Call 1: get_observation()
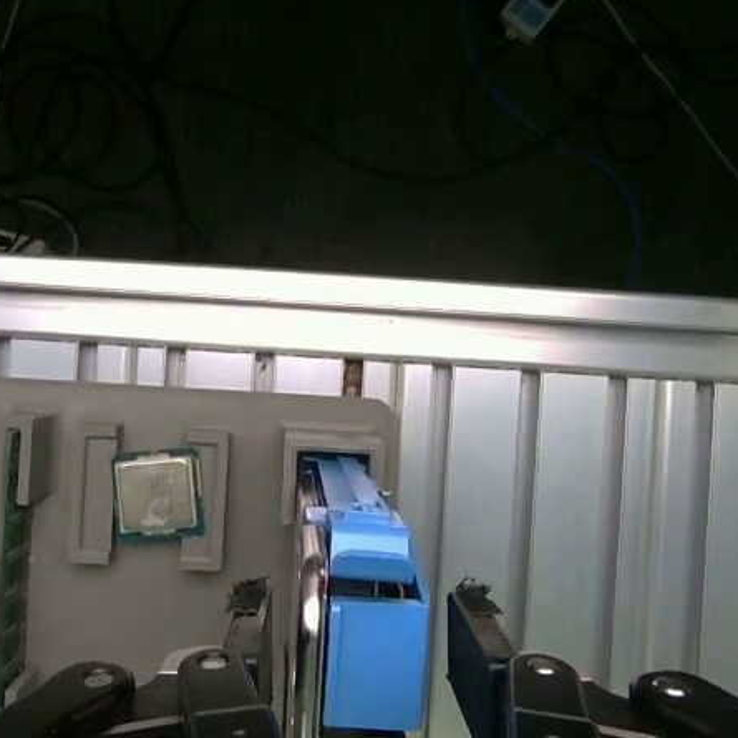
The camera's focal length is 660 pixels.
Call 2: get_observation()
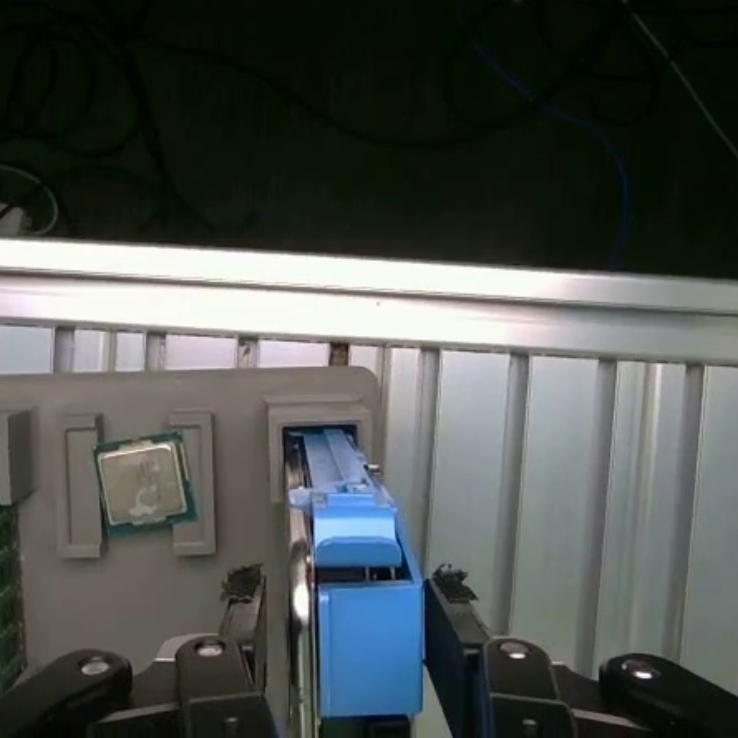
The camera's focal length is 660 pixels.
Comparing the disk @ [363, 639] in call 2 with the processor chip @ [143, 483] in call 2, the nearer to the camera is the disk.
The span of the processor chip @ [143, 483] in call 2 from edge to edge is 1.4 inches.
